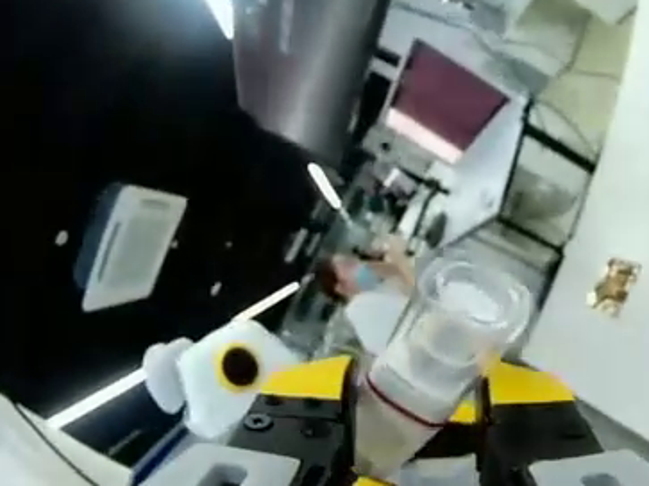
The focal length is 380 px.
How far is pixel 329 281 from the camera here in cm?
159.1

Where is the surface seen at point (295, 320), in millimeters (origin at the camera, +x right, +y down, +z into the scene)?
(-424, 1091, 5263)

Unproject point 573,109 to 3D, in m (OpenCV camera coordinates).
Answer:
(1.882, -1.000, 2.316)

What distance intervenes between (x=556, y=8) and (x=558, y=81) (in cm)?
74.3

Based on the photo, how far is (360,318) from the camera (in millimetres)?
1460

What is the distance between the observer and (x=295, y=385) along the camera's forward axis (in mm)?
93

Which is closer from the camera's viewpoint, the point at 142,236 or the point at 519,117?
the point at 519,117

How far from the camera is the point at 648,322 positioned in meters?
0.256

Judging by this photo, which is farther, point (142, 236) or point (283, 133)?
point (142, 236)

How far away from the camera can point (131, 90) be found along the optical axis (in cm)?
209.9

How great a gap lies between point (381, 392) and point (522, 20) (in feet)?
11.887

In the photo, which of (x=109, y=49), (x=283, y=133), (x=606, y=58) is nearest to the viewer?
(x=283, y=133)

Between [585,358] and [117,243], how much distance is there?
2.603m

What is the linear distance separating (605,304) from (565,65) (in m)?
3.418

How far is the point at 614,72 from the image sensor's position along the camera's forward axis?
5.857ft

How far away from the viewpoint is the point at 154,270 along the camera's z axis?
9.350ft

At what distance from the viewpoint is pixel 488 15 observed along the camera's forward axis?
9.829ft

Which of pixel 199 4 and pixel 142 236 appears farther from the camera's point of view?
pixel 142 236

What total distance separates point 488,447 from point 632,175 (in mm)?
488

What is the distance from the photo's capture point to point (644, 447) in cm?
20.0

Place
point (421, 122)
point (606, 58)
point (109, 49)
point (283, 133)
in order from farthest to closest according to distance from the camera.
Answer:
point (606, 58) → point (109, 49) → point (283, 133) → point (421, 122)

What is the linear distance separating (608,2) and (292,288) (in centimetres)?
483.9

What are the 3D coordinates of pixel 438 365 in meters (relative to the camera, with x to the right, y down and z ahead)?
(0.025, 0.029, 0.082)
